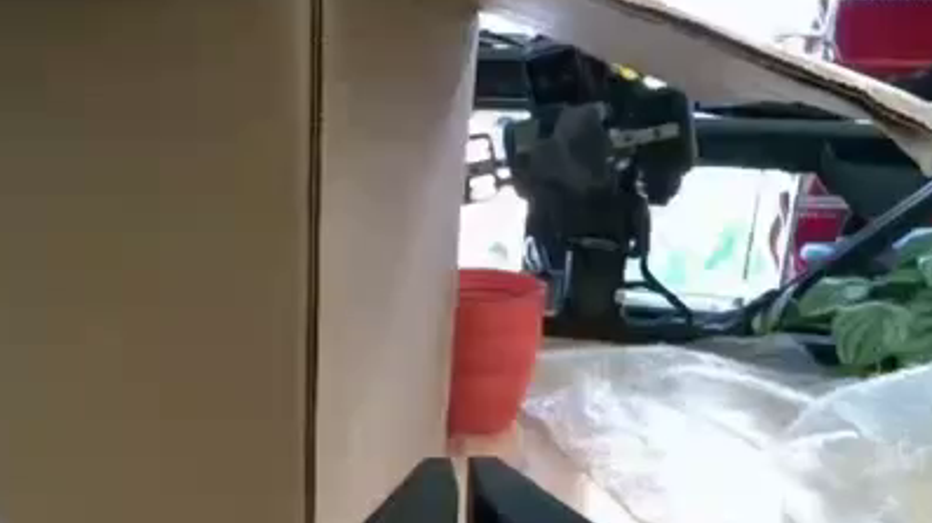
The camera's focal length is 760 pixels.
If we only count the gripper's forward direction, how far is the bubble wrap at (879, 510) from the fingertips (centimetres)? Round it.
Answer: 26
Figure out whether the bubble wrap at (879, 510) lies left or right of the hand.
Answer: right
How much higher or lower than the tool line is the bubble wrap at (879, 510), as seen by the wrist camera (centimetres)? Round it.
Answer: 16 down
